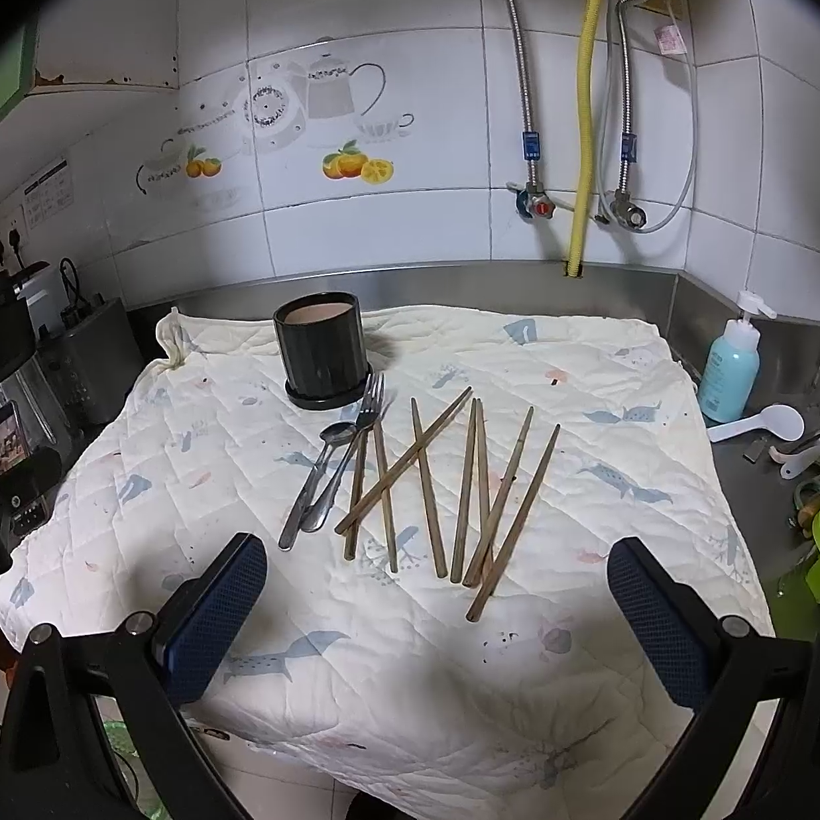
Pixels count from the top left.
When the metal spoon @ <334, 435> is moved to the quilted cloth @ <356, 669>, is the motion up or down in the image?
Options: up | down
down
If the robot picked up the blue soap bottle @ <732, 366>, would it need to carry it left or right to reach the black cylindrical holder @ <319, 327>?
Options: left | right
left
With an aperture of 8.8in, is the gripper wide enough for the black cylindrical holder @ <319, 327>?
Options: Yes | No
Yes
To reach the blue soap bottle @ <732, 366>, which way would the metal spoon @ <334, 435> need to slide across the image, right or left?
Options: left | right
right
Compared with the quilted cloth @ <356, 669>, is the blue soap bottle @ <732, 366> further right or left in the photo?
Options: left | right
right
